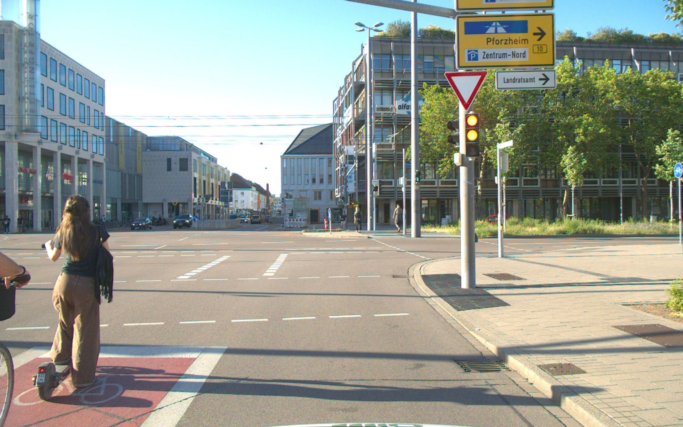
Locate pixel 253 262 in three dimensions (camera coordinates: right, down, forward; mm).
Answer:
(-2780, 1478, 16985)

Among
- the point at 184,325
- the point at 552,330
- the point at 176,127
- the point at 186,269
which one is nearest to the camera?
the point at 552,330

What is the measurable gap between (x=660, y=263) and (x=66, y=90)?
74.3 metres

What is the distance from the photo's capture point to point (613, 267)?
14.1 meters

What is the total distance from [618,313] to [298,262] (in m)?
10.4

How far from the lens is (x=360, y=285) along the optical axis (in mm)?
11738

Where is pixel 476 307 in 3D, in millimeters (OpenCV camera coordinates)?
(2016, 1448, 8915)

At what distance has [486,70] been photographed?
1119 cm

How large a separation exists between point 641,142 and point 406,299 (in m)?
56.1

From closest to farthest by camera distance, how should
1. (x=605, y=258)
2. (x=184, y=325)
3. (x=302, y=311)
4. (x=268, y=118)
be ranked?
1. (x=184, y=325)
2. (x=302, y=311)
3. (x=605, y=258)
4. (x=268, y=118)

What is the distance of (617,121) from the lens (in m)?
70.8

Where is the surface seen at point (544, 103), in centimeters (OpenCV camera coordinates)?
(2078, -1071, 6043)

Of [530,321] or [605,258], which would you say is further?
[605,258]

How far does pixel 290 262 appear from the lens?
1709 centimetres

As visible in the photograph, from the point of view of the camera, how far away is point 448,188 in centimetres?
6669

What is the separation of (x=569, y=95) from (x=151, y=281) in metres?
55.3

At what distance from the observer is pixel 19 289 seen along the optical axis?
324cm

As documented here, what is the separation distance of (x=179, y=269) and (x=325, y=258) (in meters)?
4.98

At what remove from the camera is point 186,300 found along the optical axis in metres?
9.64

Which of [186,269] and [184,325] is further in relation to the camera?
[186,269]

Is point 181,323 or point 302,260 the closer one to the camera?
point 181,323

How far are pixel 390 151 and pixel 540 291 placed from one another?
57.1 meters

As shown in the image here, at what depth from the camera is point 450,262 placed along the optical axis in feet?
54.2
